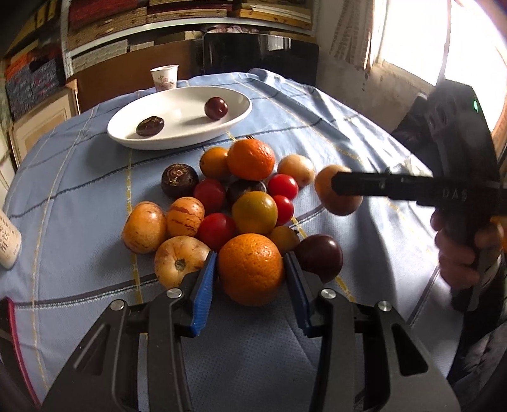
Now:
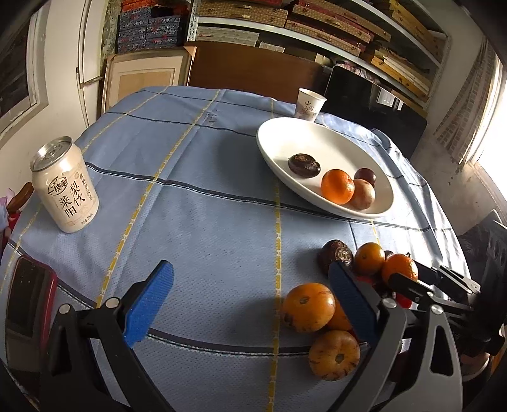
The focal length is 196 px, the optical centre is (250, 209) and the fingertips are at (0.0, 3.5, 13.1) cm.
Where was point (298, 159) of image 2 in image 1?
[141, 124]
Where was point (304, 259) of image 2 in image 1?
[151, 194]
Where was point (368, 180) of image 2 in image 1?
[215, 105]
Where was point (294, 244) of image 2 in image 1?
[142, 187]
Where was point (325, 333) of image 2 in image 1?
[161, 244]
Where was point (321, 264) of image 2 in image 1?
[164, 191]
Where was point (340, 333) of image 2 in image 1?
[173, 239]
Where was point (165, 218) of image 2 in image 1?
[57, 218]
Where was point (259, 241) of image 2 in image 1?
[115, 199]
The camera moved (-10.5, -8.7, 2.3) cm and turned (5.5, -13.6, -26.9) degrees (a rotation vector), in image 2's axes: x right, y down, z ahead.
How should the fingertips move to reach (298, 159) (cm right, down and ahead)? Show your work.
Match in image 1: (141, 124)
Lens distortion: too large to triangulate
Depth by eye: about 27.1 cm
Right of the camera: about 6.8 cm
Down from the camera: about -7.2 cm
Offset = (right, down, depth) - fingertips = (6.8, -7.2, 27.1) - (0.0, 3.5, 13.1) = (6.8, -10.7, 14.0) cm
Between the fingers? no
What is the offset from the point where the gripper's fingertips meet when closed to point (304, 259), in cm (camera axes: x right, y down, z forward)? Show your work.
Match in image 1: (151, 194)
Lens distortion: too large to triangulate
Depth by eye: about 19.8 cm
Right of the camera: about 5.7 cm
Down from the camera: about 5.4 cm
Offset = (right, down, depth) - fingertips = (5.7, 5.4, 19.8) - (0.0, 3.5, 13.1) = (5.7, 1.9, 6.7) cm
Between the fingers? no
